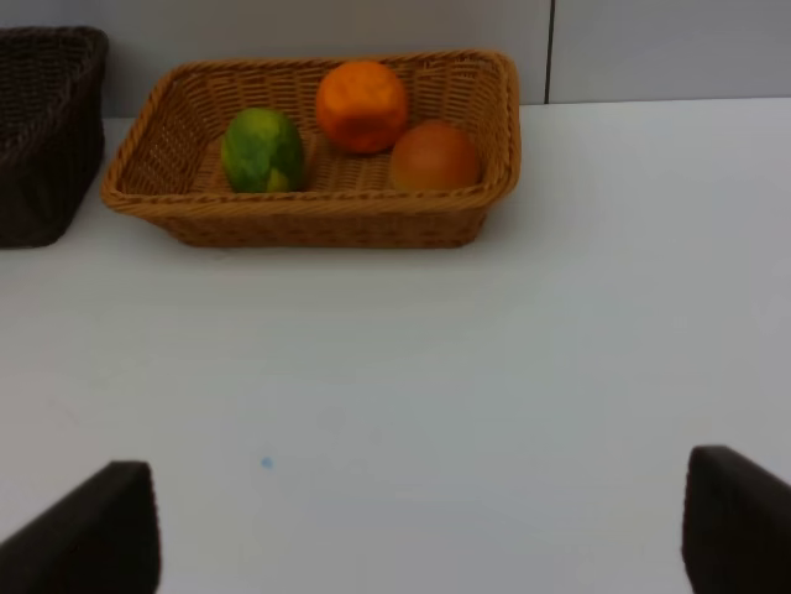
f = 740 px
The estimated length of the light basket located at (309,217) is 287 mm.
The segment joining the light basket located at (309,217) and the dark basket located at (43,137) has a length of 195 mm.
